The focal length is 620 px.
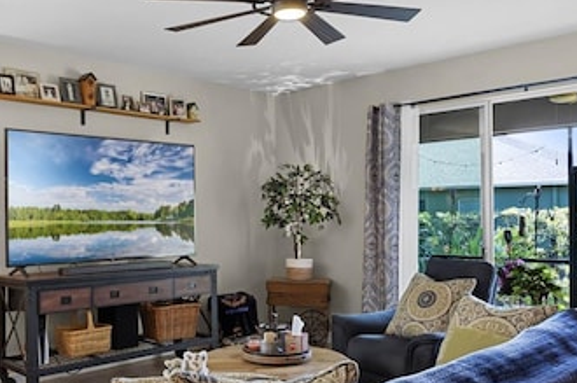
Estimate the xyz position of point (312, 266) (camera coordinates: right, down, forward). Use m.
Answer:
(0.22, 0.75, 6.13)

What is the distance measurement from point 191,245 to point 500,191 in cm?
282

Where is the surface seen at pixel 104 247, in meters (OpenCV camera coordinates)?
(-1.53, 0.46, 4.95)

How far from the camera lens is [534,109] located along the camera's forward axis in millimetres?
5908

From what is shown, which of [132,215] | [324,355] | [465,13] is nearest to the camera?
[324,355]

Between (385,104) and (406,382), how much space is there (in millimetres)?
4214

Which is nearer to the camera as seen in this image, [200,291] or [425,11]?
[425,11]

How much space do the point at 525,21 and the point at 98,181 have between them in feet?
11.0

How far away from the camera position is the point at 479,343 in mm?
3126

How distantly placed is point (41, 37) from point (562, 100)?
14.7 ft

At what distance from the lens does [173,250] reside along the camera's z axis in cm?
551

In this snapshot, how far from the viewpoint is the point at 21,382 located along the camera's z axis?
454 centimetres

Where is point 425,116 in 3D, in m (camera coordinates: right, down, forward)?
(1.19, -0.65, 5.69)

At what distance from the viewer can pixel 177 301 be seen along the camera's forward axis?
5.28 m

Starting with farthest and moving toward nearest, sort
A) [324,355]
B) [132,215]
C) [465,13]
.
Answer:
[132,215] > [465,13] > [324,355]

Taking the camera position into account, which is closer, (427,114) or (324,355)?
(324,355)

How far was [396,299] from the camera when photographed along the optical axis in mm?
5530

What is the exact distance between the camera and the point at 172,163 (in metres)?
5.52

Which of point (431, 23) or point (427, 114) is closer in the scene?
point (431, 23)

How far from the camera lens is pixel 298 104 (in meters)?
6.49

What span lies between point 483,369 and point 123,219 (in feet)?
12.3

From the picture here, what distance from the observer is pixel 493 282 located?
14.5 feet

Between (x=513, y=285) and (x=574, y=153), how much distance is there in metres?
1.71
